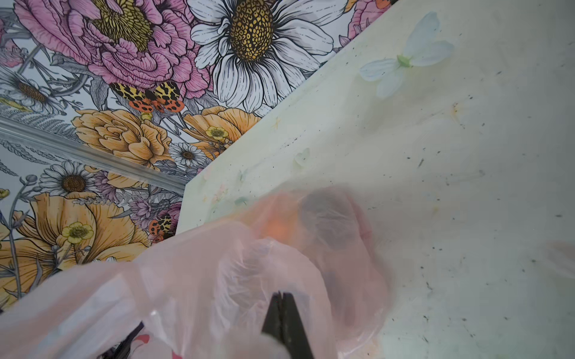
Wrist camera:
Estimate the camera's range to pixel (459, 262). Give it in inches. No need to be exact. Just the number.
7
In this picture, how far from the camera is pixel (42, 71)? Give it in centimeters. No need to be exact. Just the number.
44
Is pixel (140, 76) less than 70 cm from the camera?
yes
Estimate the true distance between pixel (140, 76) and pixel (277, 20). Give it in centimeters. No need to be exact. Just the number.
32
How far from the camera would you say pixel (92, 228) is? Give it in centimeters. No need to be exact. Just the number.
62
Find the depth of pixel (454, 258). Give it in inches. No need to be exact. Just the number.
7
